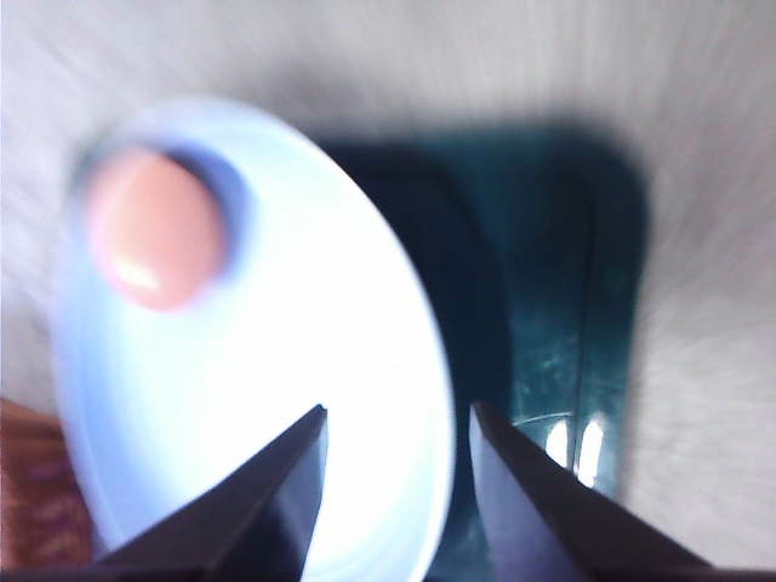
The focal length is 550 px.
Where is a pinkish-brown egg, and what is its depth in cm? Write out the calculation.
Position in the image: (157, 227)
Opposite edges: (106, 275), (200, 180)
Size in the image = sqrt((200 - 106)^2 + (275 - 180)^2) = 134 px
True size ≈ 4.8 cm
Depth = focal length * true size / size in the image = 550 * 4.8 / 134 = 19.7 cm
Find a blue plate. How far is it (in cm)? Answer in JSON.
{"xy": [290, 364], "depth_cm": 20.9}
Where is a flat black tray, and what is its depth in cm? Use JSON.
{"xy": [546, 303], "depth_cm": 15.9}
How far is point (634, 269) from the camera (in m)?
0.146
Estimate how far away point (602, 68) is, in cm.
14.5
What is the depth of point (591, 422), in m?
0.156
